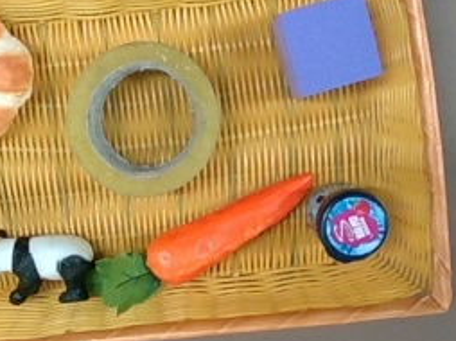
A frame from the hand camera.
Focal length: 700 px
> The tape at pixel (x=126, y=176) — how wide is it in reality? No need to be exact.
Approx. 109 mm.
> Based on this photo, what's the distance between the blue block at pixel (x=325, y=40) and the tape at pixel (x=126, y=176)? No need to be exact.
Approx. 171 mm.
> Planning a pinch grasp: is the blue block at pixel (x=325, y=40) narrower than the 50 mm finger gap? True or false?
False.
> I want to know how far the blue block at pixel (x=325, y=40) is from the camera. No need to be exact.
Approx. 482 mm.
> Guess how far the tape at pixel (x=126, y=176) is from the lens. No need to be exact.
Approx. 504 mm.
